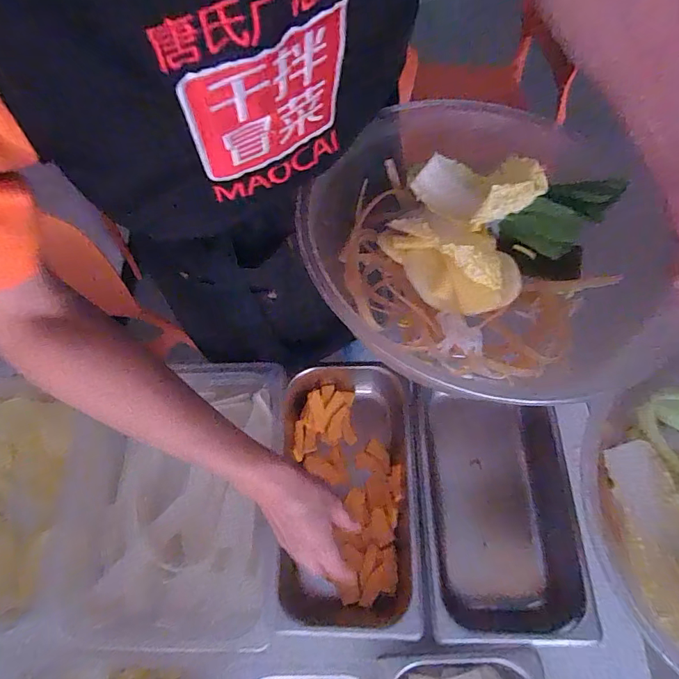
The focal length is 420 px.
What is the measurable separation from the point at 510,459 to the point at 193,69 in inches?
22.03

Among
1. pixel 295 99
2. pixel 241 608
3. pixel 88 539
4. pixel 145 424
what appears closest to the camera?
pixel 295 99

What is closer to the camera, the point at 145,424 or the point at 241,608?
the point at 145,424

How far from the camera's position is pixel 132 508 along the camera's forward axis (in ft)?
1.777

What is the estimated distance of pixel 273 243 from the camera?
0.388 m

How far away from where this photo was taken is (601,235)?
1.225ft

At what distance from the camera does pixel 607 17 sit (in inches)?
12.25

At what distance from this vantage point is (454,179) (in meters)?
0.389

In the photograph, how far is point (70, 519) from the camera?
543 mm

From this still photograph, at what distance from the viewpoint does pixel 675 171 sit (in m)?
0.316

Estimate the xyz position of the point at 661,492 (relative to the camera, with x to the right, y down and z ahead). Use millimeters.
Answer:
(262, 125, 348)

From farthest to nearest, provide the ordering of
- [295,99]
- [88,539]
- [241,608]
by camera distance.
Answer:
[88,539], [241,608], [295,99]

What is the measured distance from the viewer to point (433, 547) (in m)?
0.495

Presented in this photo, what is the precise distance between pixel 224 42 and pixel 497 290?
272 mm

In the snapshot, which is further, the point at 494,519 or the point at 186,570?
the point at 494,519

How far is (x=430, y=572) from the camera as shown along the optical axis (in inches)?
18.83

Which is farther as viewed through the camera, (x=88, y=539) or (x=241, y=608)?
(x=88, y=539)

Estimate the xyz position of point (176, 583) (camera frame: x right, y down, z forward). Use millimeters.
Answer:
(-200, 298, 500)

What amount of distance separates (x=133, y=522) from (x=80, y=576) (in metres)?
0.086

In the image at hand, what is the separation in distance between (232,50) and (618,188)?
0.315 meters

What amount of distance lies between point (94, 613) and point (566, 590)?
55.7 cm

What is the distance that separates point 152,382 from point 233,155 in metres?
0.196

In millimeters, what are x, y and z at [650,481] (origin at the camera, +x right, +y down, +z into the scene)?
(260, 119, 356)
